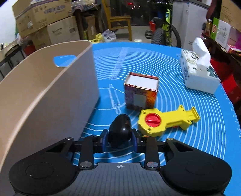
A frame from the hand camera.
### Can you tell how far the patterned cube box located at (141, 91) is from the camera?
1) 49mm
2) 319mm
3) 92mm
4) 171mm
4

### If I'm looking through this camera, how far away is the blue worktop mat located at (203, 120)?
1) 179mm
2) 1121mm
3) 609mm
4) 330mm
1

### how far away is the spot at (100, 67) from the camera in this shot
1) 590mm
2) 320mm
3) 1087mm
4) 2003mm
2

